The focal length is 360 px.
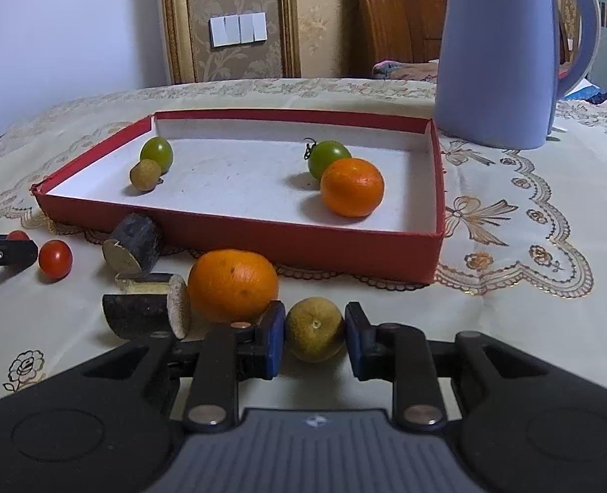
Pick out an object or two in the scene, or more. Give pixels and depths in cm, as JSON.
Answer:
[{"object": "blue kettle", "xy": [498, 46], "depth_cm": 29.9}, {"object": "small yellow-green fruit", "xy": [314, 328], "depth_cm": 13.1}, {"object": "red tray", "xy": [237, 234], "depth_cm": 20.5}, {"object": "small orange", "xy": [351, 187], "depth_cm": 23.1}, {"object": "big orange", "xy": [233, 286], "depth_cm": 14.0}]

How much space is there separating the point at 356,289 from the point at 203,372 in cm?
13.2

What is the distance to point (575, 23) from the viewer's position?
5.855ft

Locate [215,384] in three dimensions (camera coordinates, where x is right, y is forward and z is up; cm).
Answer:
(-1.8, 7.1, -2.8)

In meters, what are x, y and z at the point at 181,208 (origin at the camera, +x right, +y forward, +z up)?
(-0.095, 0.273, 0.028)

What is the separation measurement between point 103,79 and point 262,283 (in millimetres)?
1049

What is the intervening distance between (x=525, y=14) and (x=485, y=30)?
0.050 meters

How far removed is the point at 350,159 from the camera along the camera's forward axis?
24.2cm

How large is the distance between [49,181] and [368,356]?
313 mm

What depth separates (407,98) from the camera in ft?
1.653

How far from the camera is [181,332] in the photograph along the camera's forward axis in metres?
0.169

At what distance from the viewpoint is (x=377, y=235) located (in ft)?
0.590

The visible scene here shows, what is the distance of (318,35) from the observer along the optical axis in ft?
3.567

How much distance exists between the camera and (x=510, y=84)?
0.314 meters

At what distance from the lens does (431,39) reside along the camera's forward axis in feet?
3.894

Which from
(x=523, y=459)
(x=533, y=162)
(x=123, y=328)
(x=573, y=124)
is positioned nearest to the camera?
(x=523, y=459)

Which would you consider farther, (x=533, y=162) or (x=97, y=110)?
(x=97, y=110)

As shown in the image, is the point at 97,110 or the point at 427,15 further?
the point at 427,15
